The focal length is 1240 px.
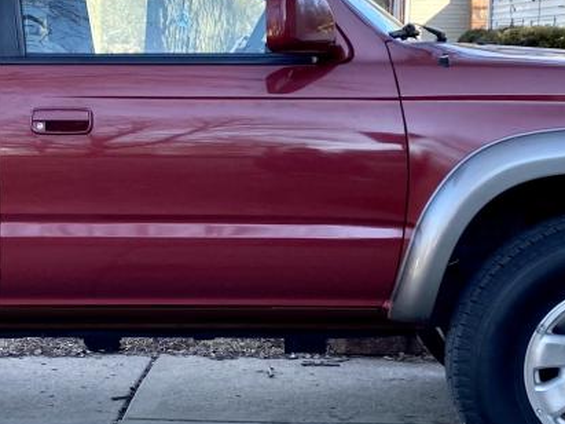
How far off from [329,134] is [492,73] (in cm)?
52

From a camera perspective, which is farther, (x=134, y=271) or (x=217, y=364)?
(x=217, y=364)

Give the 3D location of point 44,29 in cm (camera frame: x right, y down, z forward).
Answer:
(-75, -58, 386)

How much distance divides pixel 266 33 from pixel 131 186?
0.62 m

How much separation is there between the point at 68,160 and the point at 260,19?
0.75 meters

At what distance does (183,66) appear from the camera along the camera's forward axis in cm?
383

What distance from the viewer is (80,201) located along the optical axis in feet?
12.4

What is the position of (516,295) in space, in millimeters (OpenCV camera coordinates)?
(681, 246, 3828)

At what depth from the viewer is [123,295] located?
3861 millimetres

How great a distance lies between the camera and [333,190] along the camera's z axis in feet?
12.5

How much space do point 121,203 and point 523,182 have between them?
120 cm

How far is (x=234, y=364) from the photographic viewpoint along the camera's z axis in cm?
575

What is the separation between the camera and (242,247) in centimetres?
381

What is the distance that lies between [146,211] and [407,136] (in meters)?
0.81

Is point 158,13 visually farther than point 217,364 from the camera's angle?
No

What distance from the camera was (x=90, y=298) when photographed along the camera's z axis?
12.7 ft

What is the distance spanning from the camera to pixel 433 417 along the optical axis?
4991 millimetres

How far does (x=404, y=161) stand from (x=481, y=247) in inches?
22.3

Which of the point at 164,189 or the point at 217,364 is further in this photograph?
the point at 217,364

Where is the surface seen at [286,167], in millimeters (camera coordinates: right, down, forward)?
(9, -135, 3793)

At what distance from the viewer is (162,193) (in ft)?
12.4
